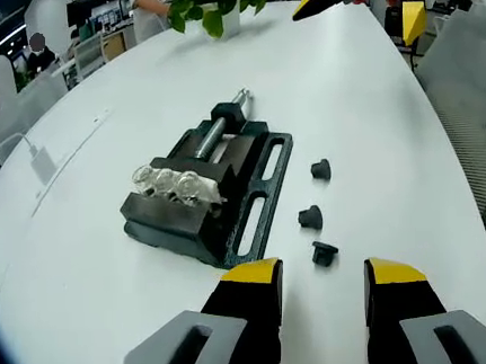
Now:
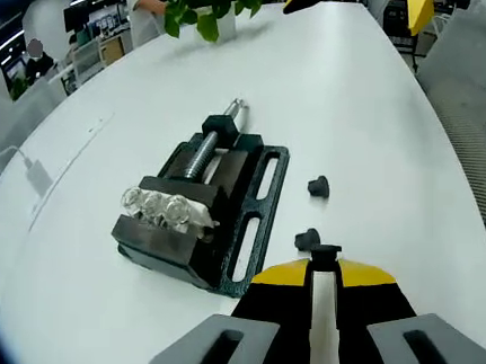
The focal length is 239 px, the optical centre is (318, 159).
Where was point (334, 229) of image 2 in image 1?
[336, 209]
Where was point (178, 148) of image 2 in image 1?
[186, 134]
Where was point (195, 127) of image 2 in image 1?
[202, 116]
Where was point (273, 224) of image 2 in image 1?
[277, 203]
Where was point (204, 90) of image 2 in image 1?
[210, 82]
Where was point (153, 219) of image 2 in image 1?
[164, 194]
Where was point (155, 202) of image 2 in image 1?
[166, 178]
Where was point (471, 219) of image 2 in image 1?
[466, 204]
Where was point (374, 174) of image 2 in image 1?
[374, 160]
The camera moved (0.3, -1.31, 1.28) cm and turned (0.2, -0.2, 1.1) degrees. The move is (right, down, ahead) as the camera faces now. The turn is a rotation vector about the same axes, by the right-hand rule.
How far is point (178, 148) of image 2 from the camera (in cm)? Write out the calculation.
Match in image 1: (186, 134)
Lens distortion: too large to triangulate
Estimated depth ≈ 24.4 cm
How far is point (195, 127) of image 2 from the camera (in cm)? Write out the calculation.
Match in image 1: (202, 116)
Lens distortion: too large to triangulate
Estimated depth ≈ 28.7 cm
